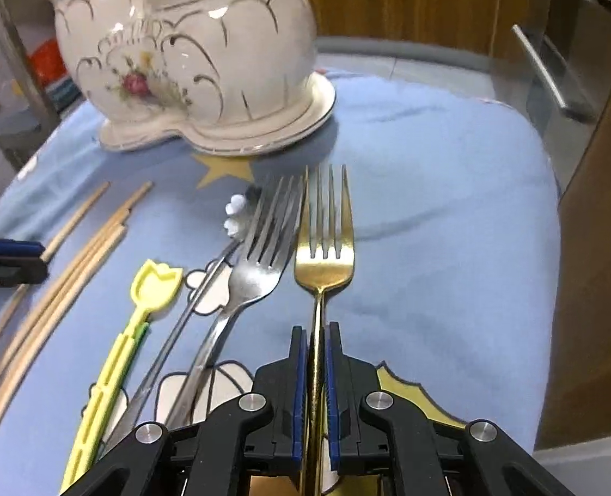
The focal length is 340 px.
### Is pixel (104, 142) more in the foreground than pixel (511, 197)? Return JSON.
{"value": false}

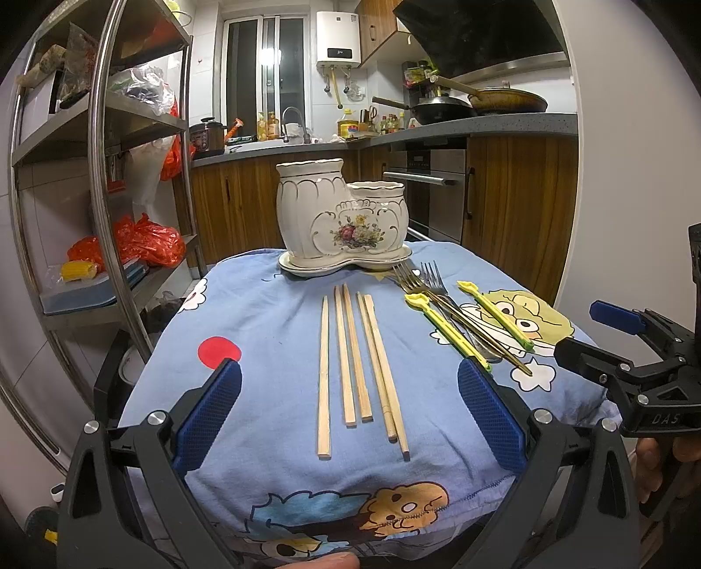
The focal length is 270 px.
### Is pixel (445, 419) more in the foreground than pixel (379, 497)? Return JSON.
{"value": false}

